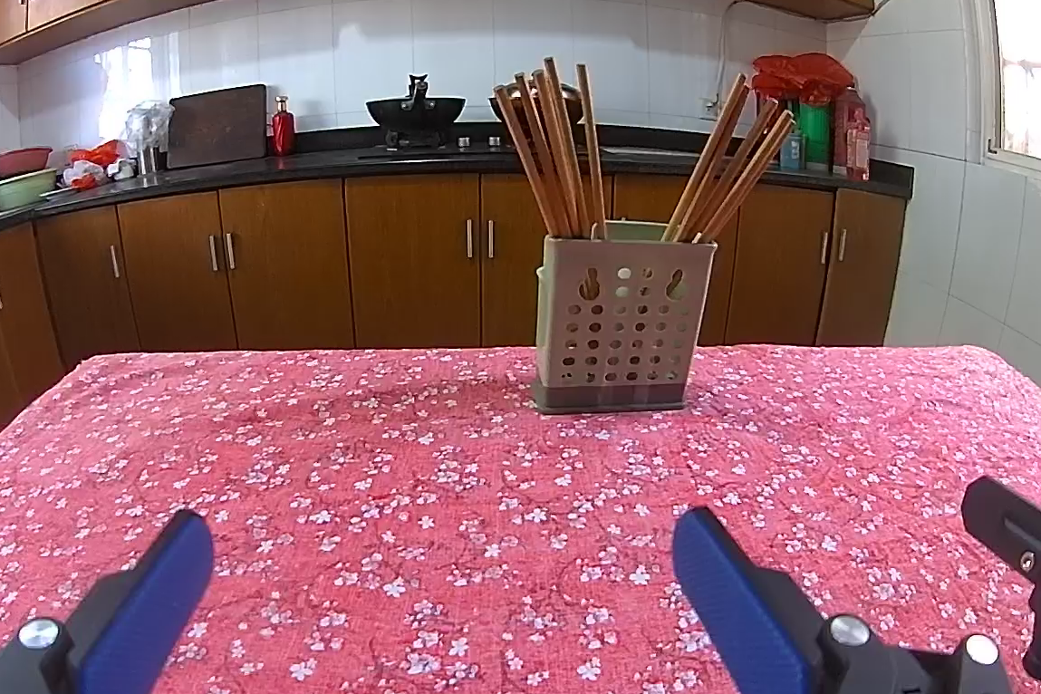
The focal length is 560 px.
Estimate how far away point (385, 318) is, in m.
1.640
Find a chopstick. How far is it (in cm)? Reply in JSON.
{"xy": [732, 103], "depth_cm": 30.4}
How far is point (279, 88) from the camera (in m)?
1.881
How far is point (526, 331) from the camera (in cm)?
165.5
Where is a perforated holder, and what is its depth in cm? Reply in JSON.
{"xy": [621, 304], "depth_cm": 40.3}
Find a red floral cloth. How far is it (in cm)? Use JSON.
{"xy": [446, 692], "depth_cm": 21.1}
